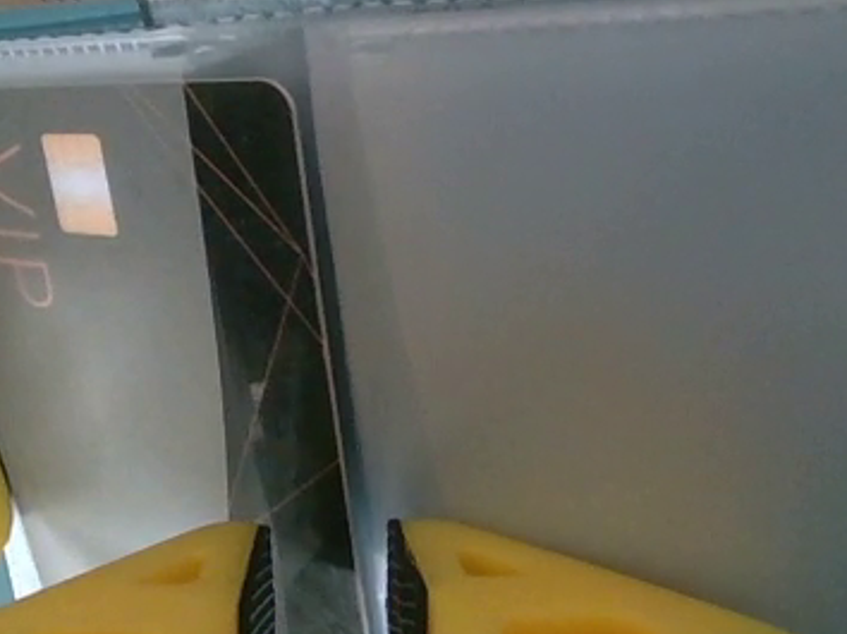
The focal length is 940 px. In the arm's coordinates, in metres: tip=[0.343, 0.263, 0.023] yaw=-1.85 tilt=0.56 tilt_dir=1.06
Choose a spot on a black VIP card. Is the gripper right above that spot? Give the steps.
Black VIP card: at (257, 278)
Spot straight below the gripper: (348, 545)
Offset right in the picture ≈ -0.010 m
Offset up in the picture ≈ 0.027 m
Picture right, in the arm's axes = (cos(yaw), sin(yaw)) = (cos(-1.85), sin(-1.85)) = (-0.276, -0.961)
Picture up, in the arm's axes = (-sin(yaw), cos(yaw)) = (0.961, -0.276)
Move = offset right × picture right + offset up × picture up = -0.010 × (-0.276, -0.961) + 0.027 × (0.961, -0.276) = (0.029, 0.002) m
New position = tip + move = (0.343, 0.263) + (0.029, 0.002) = (0.372, 0.265) m
Length of the move = √(0.029² + 0.002²) = 0.029 m
Lined up (within 0.02 m)? 0.029 ≥ 0.02, so no
